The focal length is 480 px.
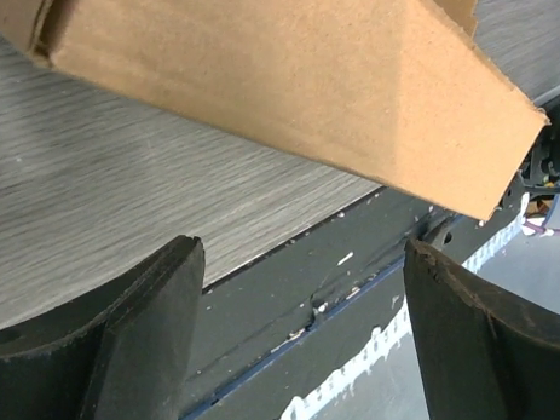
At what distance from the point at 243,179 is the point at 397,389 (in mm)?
239

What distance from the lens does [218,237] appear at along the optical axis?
0.721 feet

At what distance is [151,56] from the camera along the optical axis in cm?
8.5

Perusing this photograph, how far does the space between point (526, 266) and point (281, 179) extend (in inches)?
14.67

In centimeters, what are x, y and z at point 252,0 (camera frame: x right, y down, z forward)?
(-0.5, -4.0, 9.0)

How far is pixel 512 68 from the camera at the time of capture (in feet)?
1.166

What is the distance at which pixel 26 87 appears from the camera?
0.153 meters

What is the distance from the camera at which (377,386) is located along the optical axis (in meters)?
0.347

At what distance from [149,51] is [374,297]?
257 mm

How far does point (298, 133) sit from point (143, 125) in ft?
0.300

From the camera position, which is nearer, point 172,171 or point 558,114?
point 172,171

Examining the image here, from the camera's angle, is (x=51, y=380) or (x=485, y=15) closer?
(x=51, y=380)

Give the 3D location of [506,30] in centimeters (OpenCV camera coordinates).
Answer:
(16.8, -13.3, 33.4)

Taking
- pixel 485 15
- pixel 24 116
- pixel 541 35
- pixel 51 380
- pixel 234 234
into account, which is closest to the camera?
pixel 51 380

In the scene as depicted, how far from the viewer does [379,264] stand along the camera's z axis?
0.309 m

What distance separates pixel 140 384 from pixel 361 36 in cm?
8.8

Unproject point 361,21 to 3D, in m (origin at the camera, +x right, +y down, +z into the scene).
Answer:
(0.018, -0.043, 0.105)

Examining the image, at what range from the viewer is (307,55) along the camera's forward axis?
4.01 inches

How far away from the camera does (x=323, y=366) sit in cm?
29.6

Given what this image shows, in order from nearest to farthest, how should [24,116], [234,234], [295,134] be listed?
[295,134] < [24,116] < [234,234]

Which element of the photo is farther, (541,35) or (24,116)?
(541,35)

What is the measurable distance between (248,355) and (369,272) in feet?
0.320

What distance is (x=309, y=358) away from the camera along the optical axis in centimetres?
28.4
